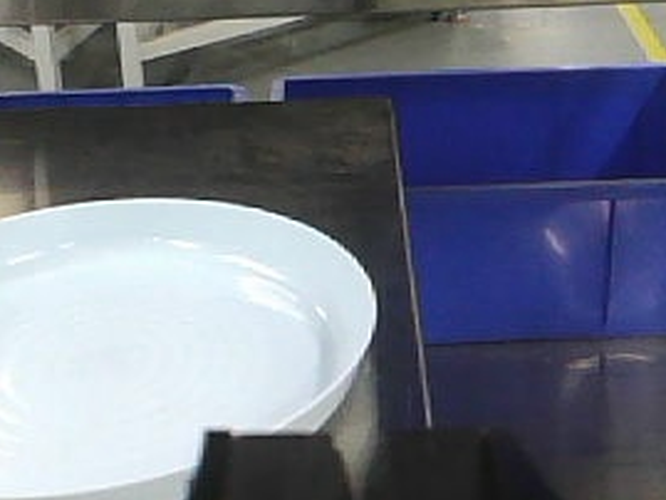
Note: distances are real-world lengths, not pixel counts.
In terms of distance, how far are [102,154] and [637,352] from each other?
0.693 m

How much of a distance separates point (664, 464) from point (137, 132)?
0.580 meters

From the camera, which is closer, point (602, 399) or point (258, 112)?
point (258, 112)

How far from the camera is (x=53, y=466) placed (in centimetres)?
35.8

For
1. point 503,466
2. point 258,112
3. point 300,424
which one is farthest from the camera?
point 258,112

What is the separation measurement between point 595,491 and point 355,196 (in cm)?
53.2

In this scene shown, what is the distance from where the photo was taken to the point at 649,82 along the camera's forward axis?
4.557ft

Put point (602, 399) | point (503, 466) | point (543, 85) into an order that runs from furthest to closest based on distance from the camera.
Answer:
point (543, 85), point (602, 399), point (503, 466)

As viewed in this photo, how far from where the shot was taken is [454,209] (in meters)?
1.088

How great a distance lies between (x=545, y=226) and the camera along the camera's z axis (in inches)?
43.13

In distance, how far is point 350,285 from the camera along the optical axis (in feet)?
1.360

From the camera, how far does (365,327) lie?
1.273ft

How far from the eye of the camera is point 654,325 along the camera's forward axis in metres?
1.143

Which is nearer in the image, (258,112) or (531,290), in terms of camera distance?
(258,112)

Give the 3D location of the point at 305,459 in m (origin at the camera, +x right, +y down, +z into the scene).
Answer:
(-0.002, 0.019, 0.110)

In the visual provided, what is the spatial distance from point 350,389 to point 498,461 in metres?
0.278

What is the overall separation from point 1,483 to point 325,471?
0.265 metres

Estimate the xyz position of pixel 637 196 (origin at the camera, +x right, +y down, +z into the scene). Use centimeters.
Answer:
(27.0, -4.7, 108.1)

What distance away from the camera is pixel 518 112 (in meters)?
1.403

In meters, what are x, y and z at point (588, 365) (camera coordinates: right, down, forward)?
(0.231, 0.104, 1.115)

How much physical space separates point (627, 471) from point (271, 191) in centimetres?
56.2

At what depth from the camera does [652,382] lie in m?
1.085
